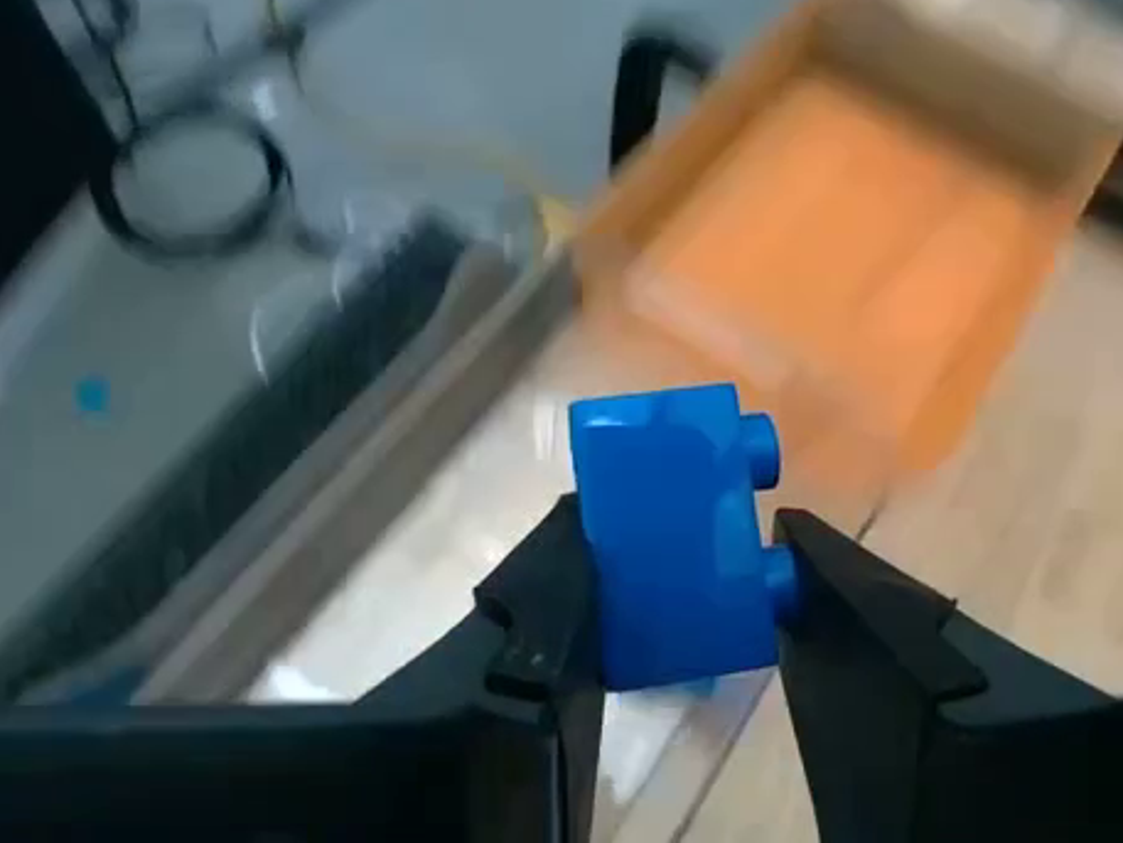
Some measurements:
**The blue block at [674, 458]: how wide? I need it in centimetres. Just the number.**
1.9

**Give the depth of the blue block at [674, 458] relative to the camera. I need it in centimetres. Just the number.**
9.2

